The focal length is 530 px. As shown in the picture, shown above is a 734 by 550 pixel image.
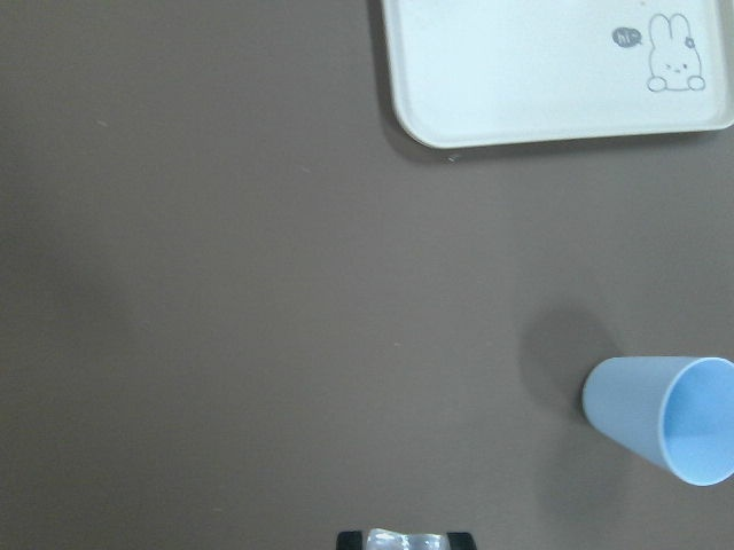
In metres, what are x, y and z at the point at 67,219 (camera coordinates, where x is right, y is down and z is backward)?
(-0.170, -0.033, -0.302)

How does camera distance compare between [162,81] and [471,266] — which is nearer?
[162,81]

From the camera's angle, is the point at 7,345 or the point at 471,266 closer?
the point at 7,345

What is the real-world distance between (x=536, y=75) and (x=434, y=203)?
0.129 meters

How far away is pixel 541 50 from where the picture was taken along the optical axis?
396 mm

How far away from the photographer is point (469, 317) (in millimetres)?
374

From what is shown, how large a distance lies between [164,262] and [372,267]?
0.423 feet

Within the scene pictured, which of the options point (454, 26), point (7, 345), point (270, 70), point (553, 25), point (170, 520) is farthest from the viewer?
point (553, 25)

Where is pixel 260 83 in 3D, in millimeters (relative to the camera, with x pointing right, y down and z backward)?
(-67, -123, -336)

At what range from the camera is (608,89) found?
0.412m

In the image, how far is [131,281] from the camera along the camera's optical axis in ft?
1.021

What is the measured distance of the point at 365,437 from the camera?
35.0cm

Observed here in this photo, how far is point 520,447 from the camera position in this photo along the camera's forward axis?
383 mm

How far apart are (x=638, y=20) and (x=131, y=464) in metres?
0.486

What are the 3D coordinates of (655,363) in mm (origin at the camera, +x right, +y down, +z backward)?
(199, 59, -368)

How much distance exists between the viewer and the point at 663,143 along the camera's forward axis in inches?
16.87

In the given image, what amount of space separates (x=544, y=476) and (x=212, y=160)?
317mm

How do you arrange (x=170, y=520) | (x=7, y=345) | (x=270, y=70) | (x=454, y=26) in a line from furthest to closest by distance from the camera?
(x=454, y=26) → (x=270, y=70) → (x=170, y=520) → (x=7, y=345)

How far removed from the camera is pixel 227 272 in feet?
1.073

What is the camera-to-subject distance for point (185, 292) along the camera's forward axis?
12.58 inches

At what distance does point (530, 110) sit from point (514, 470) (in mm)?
261

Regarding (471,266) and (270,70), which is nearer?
(270,70)

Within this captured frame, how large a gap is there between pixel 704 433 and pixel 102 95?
0.451 meters
